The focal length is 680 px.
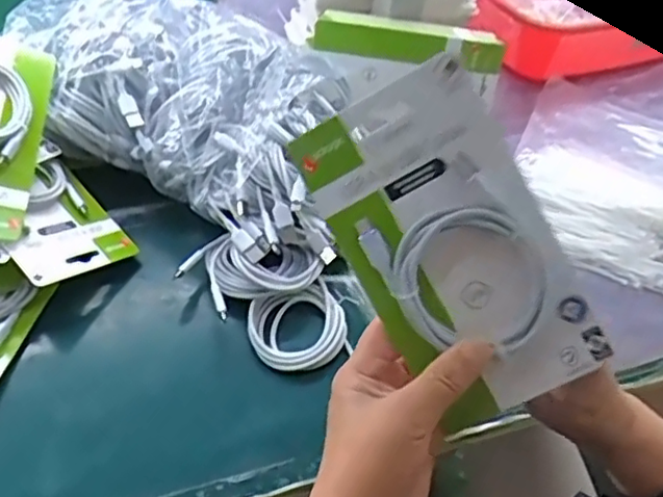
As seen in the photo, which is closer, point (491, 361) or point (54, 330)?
point (491, 361)

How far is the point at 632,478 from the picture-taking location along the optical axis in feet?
1.42

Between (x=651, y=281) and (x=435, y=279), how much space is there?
355mm

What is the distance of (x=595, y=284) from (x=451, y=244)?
0.34 meters

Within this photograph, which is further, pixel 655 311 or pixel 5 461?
pixel 655 311

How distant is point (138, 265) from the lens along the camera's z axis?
613mm

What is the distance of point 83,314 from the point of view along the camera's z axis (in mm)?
604

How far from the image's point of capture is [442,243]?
0.35 meters

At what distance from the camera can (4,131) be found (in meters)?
0.56

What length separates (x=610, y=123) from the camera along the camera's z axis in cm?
78.4

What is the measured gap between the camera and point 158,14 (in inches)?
25.74

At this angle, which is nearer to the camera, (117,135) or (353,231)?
(353,231)

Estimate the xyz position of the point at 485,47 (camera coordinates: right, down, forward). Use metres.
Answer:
(0.165, -0.216, 0.732)

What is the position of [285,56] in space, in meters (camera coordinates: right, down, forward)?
(-0.042, -0.177, 0.628)

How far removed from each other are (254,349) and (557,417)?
0.25 m

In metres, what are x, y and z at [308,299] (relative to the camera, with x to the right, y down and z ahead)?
(-0.020, 0.044, 0.584)

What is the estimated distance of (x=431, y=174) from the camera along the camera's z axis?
348 millimetres

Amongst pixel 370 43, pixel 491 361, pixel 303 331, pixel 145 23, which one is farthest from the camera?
pixel 370 43

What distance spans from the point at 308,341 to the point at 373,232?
0.23 metres

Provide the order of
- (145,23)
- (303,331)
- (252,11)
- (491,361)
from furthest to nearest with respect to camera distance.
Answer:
(252,11)
(145,23)
(303,331)
(491,361)

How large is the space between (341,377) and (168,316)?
0.872ft

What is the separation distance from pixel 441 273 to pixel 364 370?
65mm

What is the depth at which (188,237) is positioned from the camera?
0.65m
